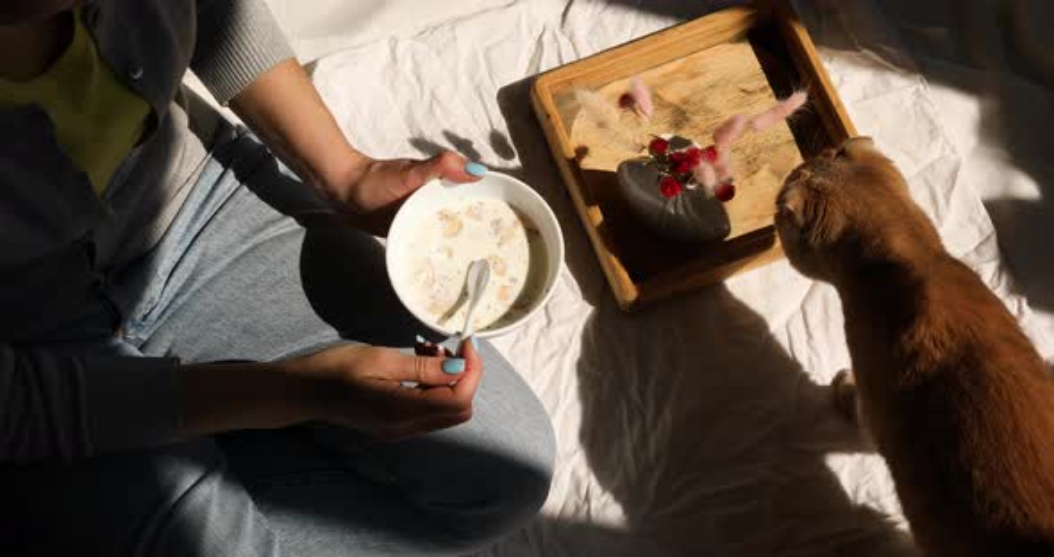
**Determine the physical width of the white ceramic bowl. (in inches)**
approximately 5.8 inches

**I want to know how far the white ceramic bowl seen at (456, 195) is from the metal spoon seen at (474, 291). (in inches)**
approximately 3.7 inches

